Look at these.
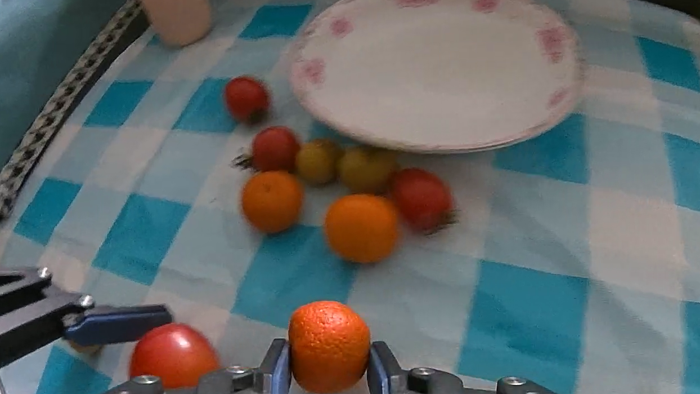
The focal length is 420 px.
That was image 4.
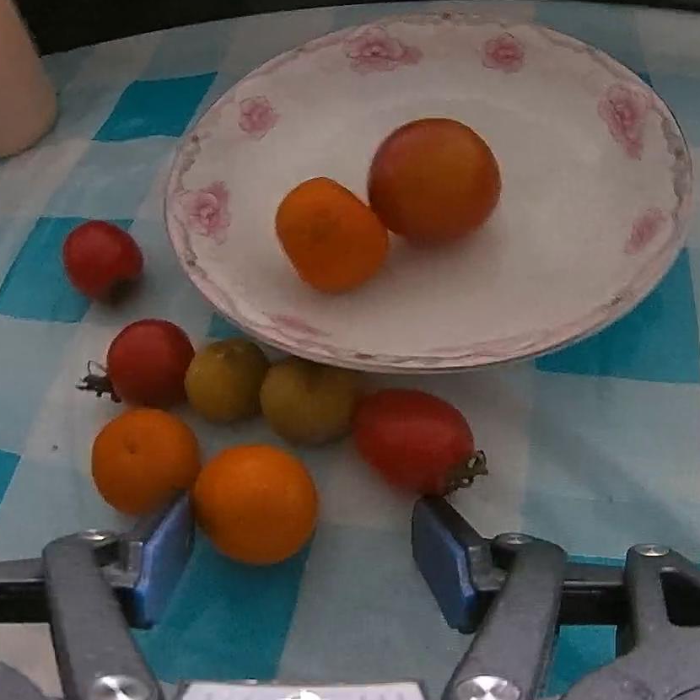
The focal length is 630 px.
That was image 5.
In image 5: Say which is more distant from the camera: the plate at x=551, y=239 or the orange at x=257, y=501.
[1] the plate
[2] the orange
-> 1
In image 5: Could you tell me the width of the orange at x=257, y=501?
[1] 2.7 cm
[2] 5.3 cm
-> 1
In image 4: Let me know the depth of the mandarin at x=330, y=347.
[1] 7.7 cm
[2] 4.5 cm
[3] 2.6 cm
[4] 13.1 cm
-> 4
